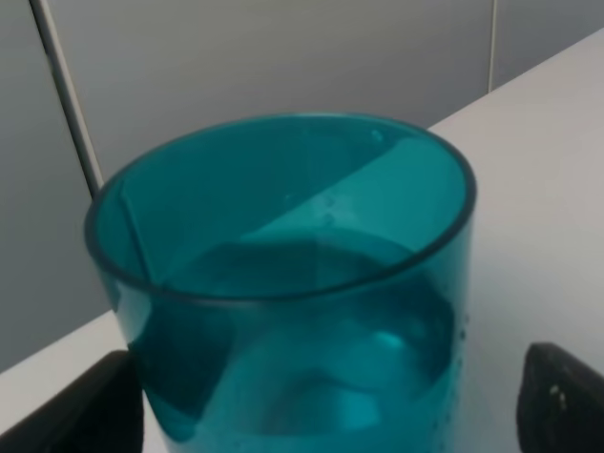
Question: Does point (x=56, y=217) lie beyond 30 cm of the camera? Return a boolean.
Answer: True

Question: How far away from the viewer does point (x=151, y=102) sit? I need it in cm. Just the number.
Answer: 39.2

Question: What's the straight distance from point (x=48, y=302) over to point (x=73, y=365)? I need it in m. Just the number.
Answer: 0.193

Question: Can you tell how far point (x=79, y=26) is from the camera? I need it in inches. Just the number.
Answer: 13.7

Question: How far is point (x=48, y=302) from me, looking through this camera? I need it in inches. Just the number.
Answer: 14.8

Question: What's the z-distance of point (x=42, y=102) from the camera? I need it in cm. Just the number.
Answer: 34.4

